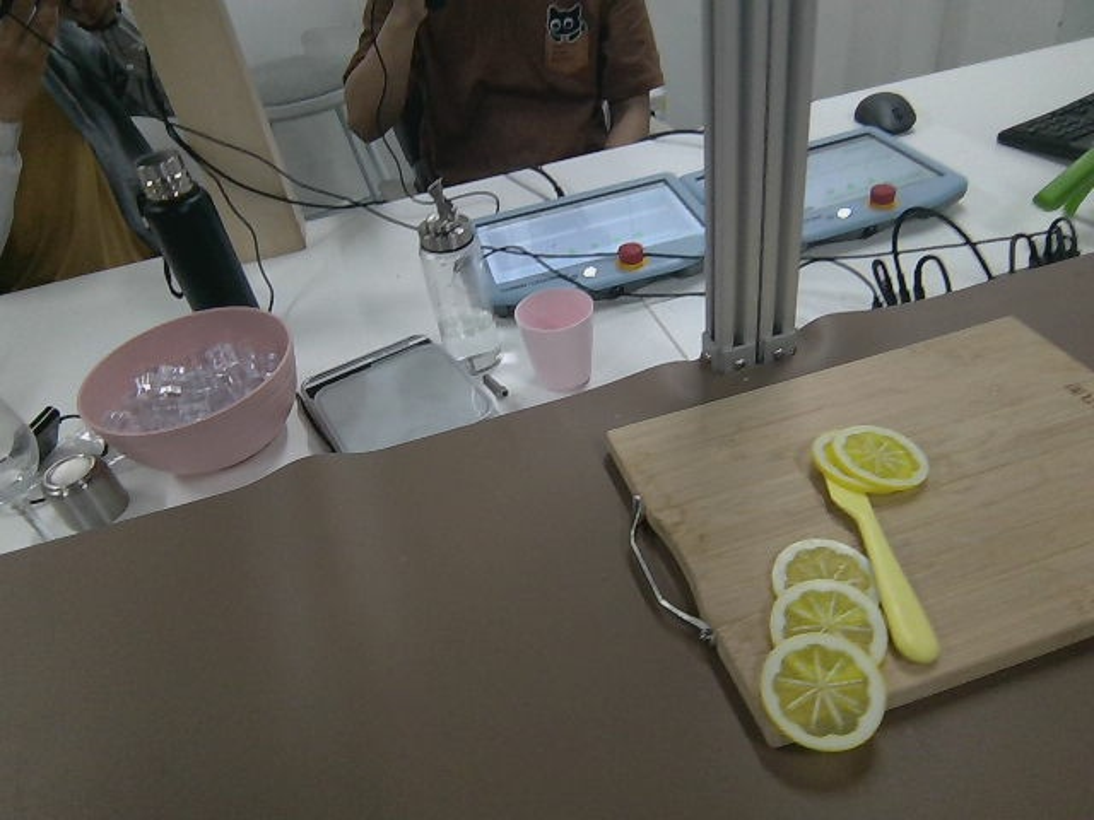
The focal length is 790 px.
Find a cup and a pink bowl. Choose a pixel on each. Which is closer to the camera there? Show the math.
Cup: at (552, 316), depth ~ 77.1 cm
Pink bowl: at (207, 445), depth ~ 67.7 cm
Compare the depths: 67.7 < 77.1
Closer to the camera: pink bowl
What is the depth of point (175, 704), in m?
0.453
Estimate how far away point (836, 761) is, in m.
0.383
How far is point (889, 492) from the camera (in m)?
0.475
